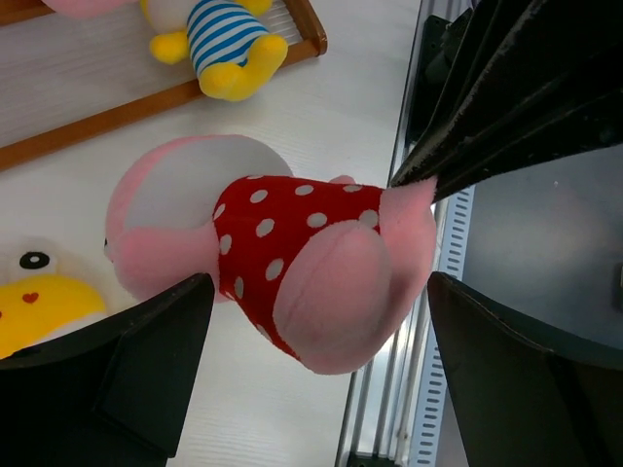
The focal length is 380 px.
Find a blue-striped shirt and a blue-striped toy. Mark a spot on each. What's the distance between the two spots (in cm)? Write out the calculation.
Blue-striped shirt: pixel (224, 29), depth ≈ 37.3 cm
Blue-striped toy: pixel (235, 53), depth ≈ 37.9 cm
Gap across the image ≈ 2.4 cm
Depth gap = 37.9 - 37.3 = 0.6 cm
Distance = √(gap across the image² + depth gap²) = √(2.4² + 0.6²) = 2.5 cm
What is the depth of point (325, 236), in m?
0.111
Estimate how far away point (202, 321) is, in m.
0.137
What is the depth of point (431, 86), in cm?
52.5
